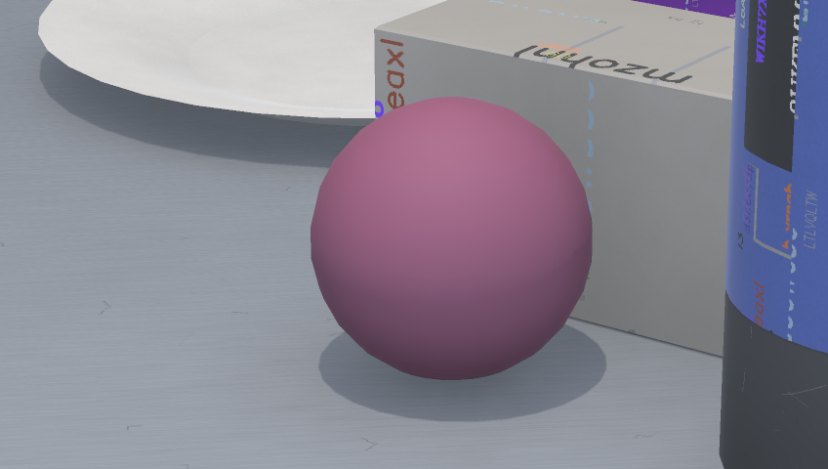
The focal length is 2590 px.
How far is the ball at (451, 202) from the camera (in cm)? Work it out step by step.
Actual span: about 6.6 cm
Endpoints: (451, 97), (451, 379)
Span in the image = 379 - 97 = 282 px
Depth = focal length * actual span / span in the image = 2590 * 6.6 / 282 = 60.6 cm
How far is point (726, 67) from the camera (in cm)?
62.7
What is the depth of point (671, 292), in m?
0.632
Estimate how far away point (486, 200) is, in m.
0.581
